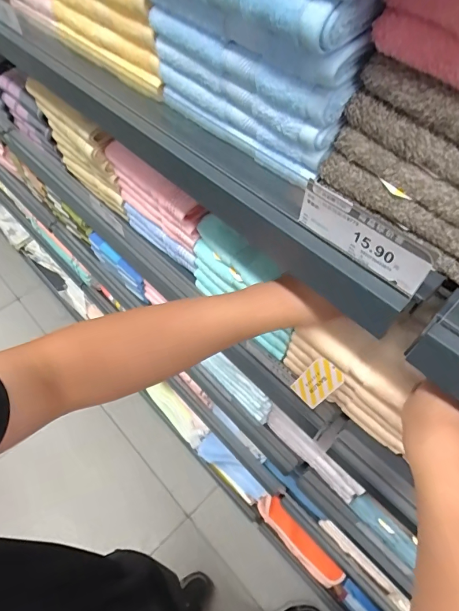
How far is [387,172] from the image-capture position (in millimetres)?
257

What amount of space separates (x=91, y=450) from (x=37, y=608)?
136.9 cm

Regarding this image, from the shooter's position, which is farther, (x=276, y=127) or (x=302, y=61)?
(x=276, y=127)

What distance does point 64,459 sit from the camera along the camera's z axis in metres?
1.505

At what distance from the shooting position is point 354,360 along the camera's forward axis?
1.295 feet

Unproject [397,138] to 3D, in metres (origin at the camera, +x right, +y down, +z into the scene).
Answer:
(0.106, -0.105, 0.240)

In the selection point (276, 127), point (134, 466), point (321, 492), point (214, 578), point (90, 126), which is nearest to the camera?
point (276, 127)

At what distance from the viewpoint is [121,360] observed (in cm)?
34.3

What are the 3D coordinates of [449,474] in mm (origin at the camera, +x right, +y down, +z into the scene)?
(148, 114, 258)

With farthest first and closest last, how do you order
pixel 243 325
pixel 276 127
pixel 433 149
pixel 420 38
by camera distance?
pixel 243 325, pixel 276 127, pixel 433 149, pixel 420 38

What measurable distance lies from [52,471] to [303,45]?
1.640 m

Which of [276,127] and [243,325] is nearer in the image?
[276,127]

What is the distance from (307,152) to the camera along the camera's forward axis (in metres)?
0.295

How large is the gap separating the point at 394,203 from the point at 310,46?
112 mm

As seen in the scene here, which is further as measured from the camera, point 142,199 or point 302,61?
point 142,199

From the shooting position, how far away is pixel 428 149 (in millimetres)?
230

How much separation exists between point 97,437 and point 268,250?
4.594 ft

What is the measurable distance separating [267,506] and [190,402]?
15.25 inches

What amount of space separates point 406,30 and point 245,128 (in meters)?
0.142

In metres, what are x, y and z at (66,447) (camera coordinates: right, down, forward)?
(-0.651, 0.568, 1.528)

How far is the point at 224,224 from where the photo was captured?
484mm

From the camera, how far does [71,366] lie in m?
0.331

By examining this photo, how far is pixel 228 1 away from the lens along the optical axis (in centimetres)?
24.7
